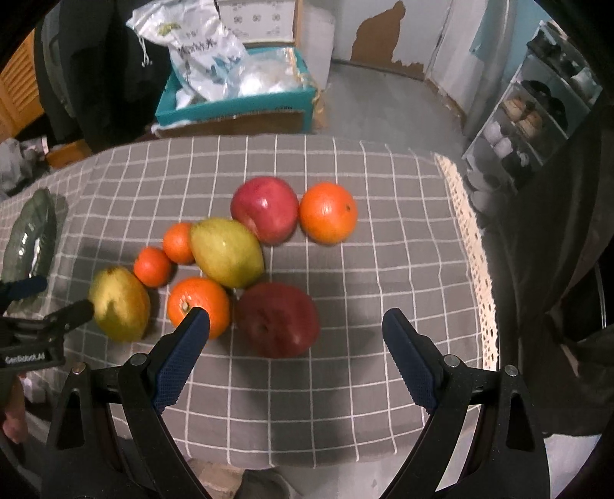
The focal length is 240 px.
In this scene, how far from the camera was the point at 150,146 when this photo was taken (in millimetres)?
293

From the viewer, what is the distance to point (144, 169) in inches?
11.50

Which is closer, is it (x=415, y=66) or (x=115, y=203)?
(x=115, y=203)

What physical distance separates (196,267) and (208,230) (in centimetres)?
7.1

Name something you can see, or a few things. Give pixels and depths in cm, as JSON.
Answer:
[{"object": "dark red apple", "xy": [278, 318], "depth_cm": 18.5}, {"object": "orange", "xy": [208, 293], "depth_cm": 19.9}]

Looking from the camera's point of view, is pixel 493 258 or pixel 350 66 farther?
pixel 350 66

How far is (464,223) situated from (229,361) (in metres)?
0.337

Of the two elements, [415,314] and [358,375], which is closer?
[358,375]

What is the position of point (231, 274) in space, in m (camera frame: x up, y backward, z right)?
(-0.024, -0.212, -0.060)

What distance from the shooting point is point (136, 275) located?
8.46 inches

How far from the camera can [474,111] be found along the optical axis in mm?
844

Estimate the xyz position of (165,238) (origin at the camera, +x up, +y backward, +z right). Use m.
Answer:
(0.011, -0.229, -0.144)

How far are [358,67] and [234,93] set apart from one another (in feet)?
4.182

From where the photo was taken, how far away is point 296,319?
0.184 meters

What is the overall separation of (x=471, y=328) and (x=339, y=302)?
17.2cm

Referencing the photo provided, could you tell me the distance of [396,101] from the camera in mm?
1047

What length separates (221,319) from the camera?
20.1 cm

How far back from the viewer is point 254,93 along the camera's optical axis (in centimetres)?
42.6
